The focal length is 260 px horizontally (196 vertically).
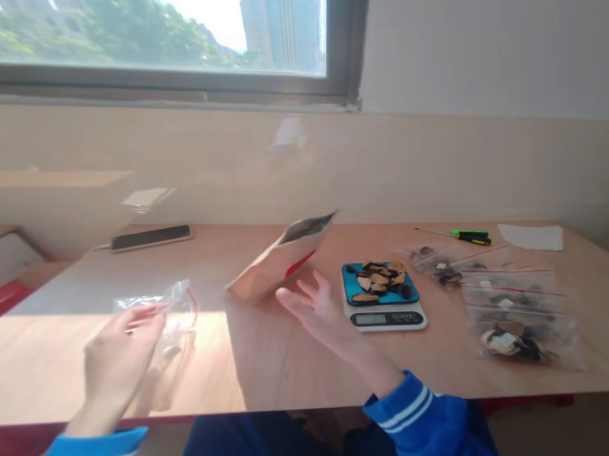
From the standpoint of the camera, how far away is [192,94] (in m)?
0.565

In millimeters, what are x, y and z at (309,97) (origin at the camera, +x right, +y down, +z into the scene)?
(13, -356, 535)

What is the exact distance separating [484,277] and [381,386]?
1.057 ft

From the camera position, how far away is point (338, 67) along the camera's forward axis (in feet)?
1.634

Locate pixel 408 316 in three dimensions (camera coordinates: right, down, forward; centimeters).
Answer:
(17.6, 19.6, 42.3)

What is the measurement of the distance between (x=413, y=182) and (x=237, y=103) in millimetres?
641

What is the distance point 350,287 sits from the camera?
479mm

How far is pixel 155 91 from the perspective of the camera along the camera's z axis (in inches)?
22.57

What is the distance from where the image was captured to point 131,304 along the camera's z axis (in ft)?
1.438

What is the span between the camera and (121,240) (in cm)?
69.4

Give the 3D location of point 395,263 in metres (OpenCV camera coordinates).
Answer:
(0.186, 0.095, 0.516)

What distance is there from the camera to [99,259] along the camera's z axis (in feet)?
2.080

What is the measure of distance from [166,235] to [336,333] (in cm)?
58.7

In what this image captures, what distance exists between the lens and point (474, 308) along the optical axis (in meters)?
0.385

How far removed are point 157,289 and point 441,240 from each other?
2.047ft

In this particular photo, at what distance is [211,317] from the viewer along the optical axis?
1.560 ft
